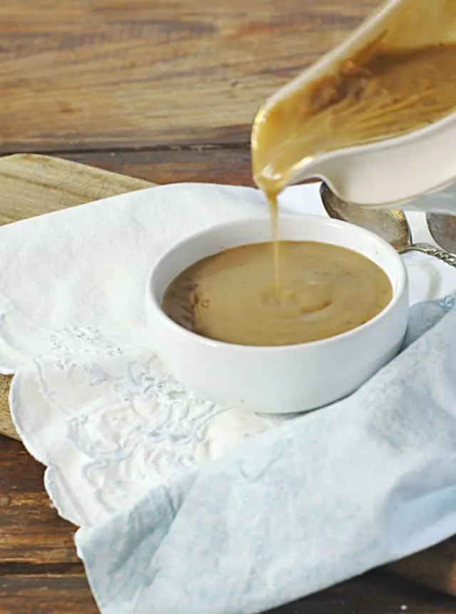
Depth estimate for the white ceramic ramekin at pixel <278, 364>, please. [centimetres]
68.7

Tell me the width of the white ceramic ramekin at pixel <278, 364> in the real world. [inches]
4.3

